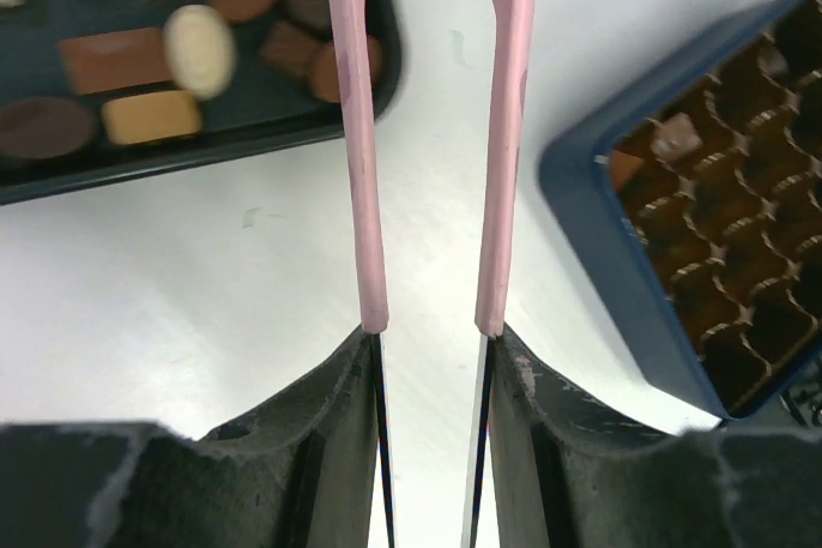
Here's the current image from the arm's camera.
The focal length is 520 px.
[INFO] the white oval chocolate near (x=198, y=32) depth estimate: 21.5 cm
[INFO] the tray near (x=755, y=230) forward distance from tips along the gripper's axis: 11.9 cm
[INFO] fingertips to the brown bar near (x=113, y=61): 17.1 cm
